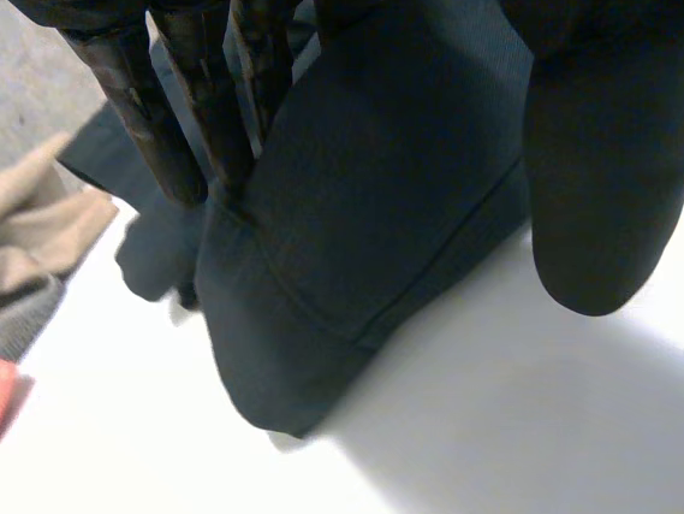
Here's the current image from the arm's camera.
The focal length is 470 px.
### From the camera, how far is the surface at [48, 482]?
about 21.2 cm

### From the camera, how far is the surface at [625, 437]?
about 12.7 cm

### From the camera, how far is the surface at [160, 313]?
about 25.4 cm

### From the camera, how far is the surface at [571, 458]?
about 12.9 cm

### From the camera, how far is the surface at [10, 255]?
about 34.5 cm

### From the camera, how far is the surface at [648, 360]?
about 13.7 cm

